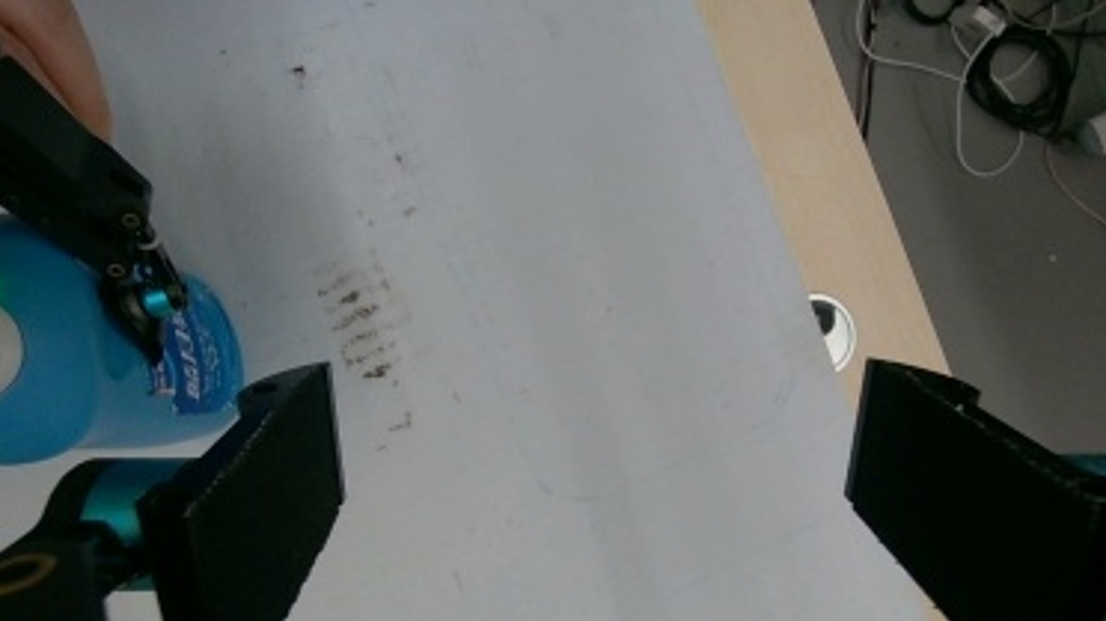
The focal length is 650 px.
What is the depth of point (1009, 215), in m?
1.208
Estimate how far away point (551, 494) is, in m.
0.384
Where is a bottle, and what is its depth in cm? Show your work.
Location: (60, 390)
Endpoints: (35, 458), (94, 277)
Size in the image = √((94 - 35)² + (458 - 277)²) = 190 px
Actual size ≈ 6.2 cm
Depth = focal length · actual size / size in the image = 650 · 6.2 / 190 = 21.2 cm
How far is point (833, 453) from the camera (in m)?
0.409
